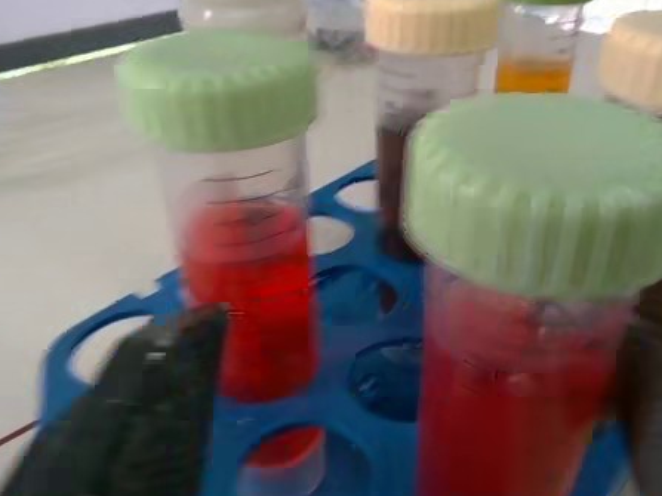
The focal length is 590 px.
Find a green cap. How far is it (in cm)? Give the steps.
Position in the image: (202, 89)
Edge pixels: (120, 91), (316, 91)
Size in the image = 316 - 120 = 196 px
Physical size ≈ 3.5 cm
Depth = focal length · physical size / size in the image = 590 · 3.5 / 196 = 10.5 cm
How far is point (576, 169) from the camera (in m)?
0.069
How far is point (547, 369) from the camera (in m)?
0.076
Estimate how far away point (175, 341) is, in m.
0.078
